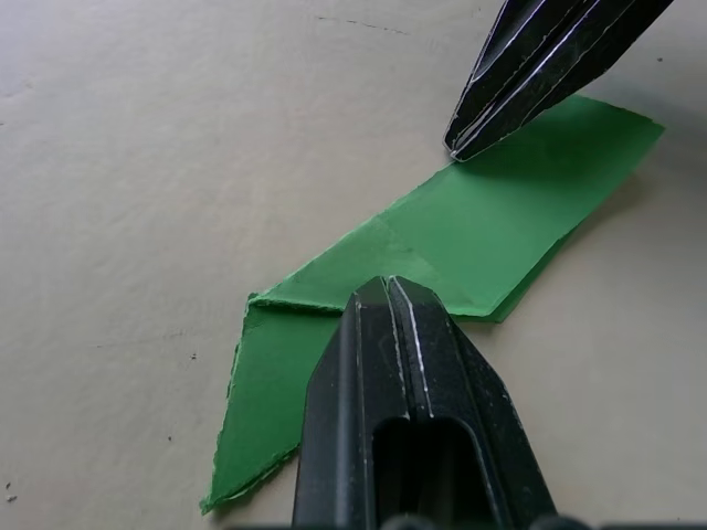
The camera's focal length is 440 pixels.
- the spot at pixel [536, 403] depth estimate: 10 centimetres
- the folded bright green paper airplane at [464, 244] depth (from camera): 11 centimetres
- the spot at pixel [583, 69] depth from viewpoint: 11 centimetres
